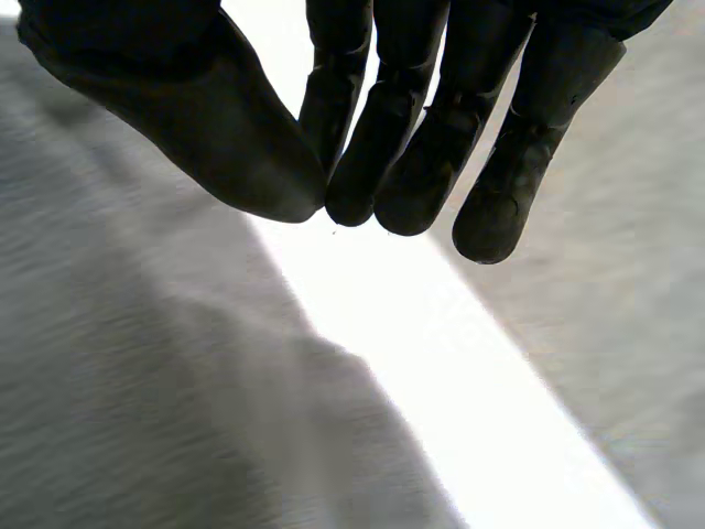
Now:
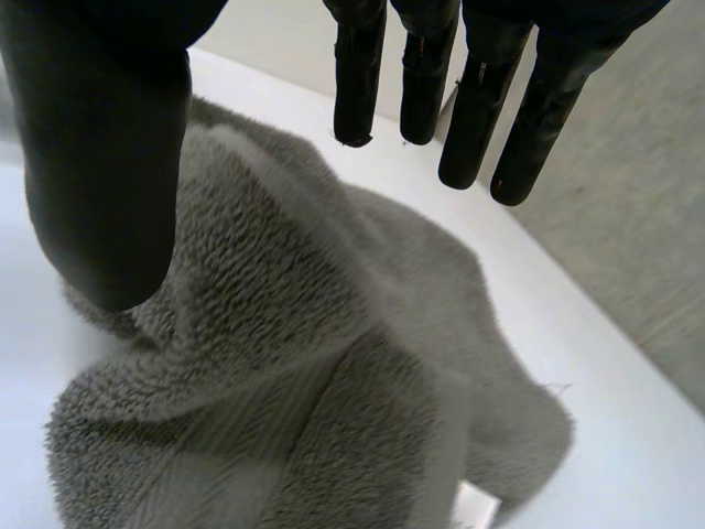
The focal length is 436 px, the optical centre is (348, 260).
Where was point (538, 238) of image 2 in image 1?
[491, 308]
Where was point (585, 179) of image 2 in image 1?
[548, 250]
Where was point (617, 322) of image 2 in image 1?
[576, 416]
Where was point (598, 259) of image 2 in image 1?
[558, 341]
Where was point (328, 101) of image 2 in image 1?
hidden
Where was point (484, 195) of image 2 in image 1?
[436, 251]
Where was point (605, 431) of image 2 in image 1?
out of view
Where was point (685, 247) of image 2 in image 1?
[656, 342]
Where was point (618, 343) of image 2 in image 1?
[581, 445]
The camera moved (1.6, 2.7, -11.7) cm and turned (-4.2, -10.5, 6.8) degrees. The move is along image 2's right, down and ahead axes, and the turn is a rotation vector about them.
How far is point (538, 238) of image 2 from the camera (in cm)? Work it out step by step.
In image 1: (491, 308)
Lens distortion: small
With the camera's turn undone = (491, 308) rotated by (4.2, 10.5, -6.8) degrees = (589, 255)
Disparity in x = 589 − 538 = 51 px
Pixels from centre = 589 − 348 = 241 px
Depth = (focal length × move right − pixels from centre × move ahead) ÷ disparity = (436 × 1.6 − 241 × (-11.7)) ÷ 51 = (697.6 − (-2819.7)) ÷ 51 = 3517.3 ÷ 51 = 69.0 cm
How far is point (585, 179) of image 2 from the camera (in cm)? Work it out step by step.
In image 1: (548, 250)
Lens distortion: small
With the camera's turn undone = (548, 250) rotated by (4.2, 10.5, -6.8) degrees = (652, 183)
Disparity in x = 652 − 585 = 67 px
Pixels from centre = 652 − 348 = 304 px
Depth = (focal length × move right − pixels from centre × move ahead) ÷ disparity = (436 × 1.6 − 304 × (-11.7)) ÷ 67 = (697.6 − (-3556.8)) ÷ 67 = 4254.4 ÷ 67 = 63.5 cm
